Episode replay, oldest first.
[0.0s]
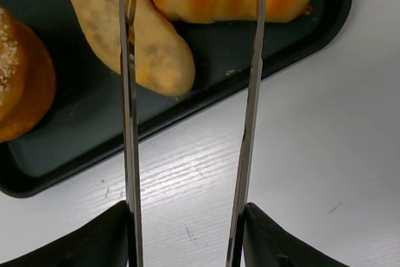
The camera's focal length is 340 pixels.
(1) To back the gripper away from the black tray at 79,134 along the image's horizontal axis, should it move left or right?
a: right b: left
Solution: a
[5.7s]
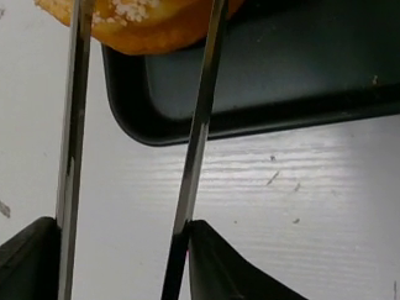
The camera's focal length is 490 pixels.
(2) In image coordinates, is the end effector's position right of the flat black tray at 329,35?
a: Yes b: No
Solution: b
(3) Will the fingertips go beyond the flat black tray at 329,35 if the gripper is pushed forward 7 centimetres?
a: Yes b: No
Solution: b
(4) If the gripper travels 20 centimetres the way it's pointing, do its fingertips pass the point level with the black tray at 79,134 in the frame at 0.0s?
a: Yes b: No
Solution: a
